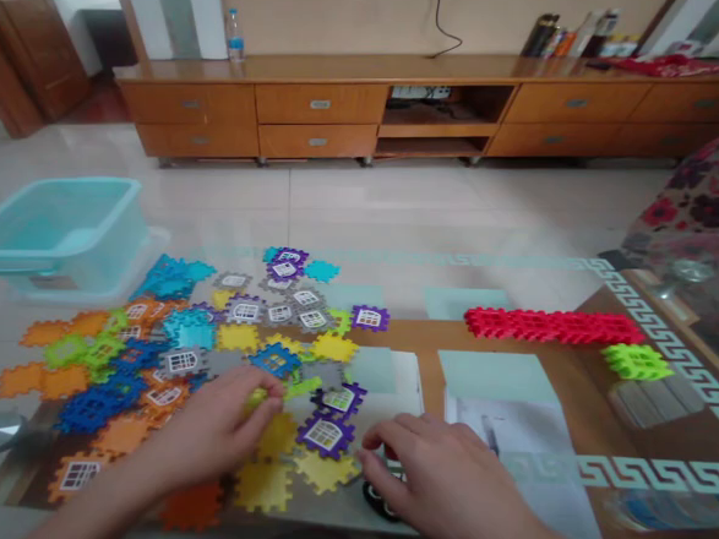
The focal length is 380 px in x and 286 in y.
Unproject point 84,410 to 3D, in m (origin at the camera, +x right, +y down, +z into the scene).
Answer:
(-0.302, 0.204, 0.361)

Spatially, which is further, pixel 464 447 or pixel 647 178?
pixel 647 178

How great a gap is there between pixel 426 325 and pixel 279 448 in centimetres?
82.2

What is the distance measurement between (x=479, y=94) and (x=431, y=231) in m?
1.02

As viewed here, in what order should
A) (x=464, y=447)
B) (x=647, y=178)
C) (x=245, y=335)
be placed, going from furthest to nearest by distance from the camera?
(x=647, y=178) → (x=245, y=335) → (x=464, y=447)

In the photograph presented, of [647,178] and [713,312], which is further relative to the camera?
[647,178]

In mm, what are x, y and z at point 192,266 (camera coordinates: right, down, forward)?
(-272, -8, 579)

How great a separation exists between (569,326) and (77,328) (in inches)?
25.56

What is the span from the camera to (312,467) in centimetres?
35.3

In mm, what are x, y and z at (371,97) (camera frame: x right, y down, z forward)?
(29, -879, 1549)

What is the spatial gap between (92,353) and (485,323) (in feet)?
1.66

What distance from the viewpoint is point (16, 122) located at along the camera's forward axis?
1822 millimetres

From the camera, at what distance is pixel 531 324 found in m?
0.54

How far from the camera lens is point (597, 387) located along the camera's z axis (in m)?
0.86

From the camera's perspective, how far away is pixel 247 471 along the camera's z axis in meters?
0.34

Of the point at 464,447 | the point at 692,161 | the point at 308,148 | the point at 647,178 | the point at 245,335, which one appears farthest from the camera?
the point at 647,178

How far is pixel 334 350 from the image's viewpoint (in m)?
0.47

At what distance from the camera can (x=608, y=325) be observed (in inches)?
21.75

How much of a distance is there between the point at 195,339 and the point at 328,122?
1464 mm

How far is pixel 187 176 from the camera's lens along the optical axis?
1.89 meters

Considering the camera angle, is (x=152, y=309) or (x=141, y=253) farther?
(x=141, y=253)

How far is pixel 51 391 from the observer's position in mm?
373

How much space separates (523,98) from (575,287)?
961mm
